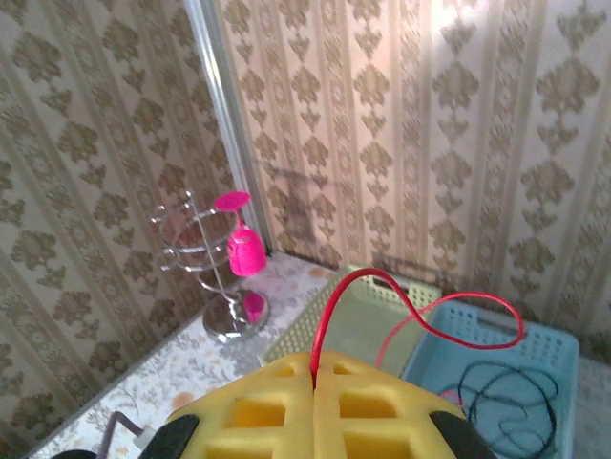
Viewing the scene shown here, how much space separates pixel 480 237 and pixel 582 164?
0.196m

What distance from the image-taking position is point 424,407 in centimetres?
6.4

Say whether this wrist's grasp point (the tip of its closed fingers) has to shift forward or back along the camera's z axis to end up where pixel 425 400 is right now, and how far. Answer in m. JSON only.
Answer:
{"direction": "back", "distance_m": 0.026}

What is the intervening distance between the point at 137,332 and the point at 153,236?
0.709ft

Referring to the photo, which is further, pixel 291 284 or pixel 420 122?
pixel 291 284

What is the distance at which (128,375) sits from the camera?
0.733 metres

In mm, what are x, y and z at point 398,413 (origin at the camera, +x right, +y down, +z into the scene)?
(16, 32, 65)

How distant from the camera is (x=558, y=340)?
1.872 feet

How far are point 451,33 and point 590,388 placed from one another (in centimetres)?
57.8

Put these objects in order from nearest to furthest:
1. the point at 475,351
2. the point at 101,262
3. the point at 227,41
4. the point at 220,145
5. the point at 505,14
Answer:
the point at 505,14 → the point at 475,351 → the point at 101,262 → the point at 227,41 → the point at 220,145

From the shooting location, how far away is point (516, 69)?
1.630ft

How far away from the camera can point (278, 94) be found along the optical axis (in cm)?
76.4

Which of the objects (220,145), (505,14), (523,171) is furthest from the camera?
(220,145)

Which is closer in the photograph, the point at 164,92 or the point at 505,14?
the point at 505,14

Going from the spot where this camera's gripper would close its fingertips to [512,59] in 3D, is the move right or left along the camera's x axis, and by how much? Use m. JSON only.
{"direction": "right", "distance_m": 0.272}

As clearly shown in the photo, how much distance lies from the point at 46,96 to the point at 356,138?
52.3 cm

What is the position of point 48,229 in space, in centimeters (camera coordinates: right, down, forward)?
(-44.3, 0.0, 62.9)

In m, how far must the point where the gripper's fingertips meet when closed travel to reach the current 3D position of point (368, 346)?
0.644

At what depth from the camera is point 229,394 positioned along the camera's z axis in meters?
0.071

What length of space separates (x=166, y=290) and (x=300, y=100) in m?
0.512

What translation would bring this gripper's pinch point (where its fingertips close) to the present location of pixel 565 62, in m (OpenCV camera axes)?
(0.321, -0.244, 0.368)

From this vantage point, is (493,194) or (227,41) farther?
(227,41)

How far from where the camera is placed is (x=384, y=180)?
2.358 ft

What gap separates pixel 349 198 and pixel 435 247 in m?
0.201

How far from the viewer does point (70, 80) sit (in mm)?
606

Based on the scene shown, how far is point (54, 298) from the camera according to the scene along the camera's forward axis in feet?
2.173

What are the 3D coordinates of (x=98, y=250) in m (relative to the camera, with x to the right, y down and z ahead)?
(-0.400, 0.040, 0.706)
